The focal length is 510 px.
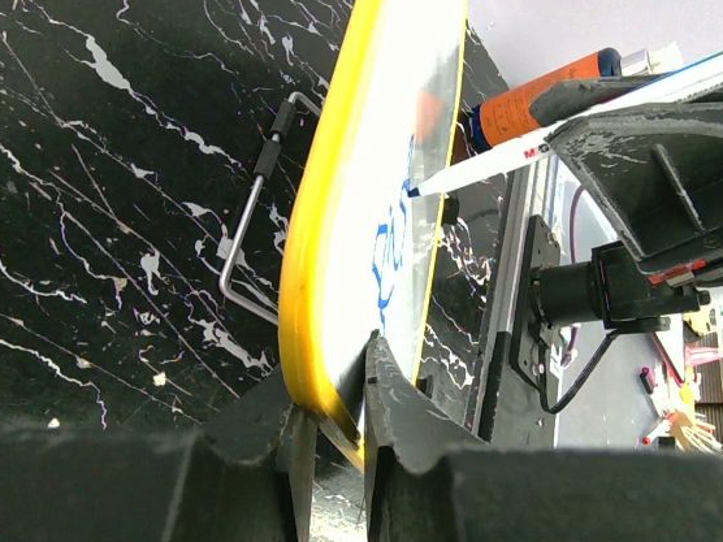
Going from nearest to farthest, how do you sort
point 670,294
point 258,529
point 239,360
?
point 258,529 → point 239,360 → point 670,294

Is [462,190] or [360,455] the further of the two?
[462,190]

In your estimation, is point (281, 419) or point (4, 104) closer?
point (281, 419)

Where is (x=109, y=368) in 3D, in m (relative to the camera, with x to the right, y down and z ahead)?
(-0.113, 0.044, 0.221)

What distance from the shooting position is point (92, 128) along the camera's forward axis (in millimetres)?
236

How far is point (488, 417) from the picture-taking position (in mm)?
456

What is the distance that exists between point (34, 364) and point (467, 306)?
349mm

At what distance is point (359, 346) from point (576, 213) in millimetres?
669

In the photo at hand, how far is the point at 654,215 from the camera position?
0.203 meters

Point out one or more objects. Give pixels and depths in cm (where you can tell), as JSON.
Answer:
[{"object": "desk", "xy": [82, 163], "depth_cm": 22.9}, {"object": "pen", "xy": [492, 164], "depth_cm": 17.9}, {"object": "thin bent metal wire leg", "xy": [238, 238]}, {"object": "board", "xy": [424, 109]}]

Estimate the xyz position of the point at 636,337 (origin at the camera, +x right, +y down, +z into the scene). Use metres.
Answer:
(0.450, 0.109, 0.838)

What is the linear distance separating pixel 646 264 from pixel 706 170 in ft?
0.135

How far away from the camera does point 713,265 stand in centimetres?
20.1

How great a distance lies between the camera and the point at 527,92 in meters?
0.499

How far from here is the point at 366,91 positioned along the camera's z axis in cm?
9.5

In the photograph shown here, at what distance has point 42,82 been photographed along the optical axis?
0.222 meters

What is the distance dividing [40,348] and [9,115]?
101mm

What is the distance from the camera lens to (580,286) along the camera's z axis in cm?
51.4
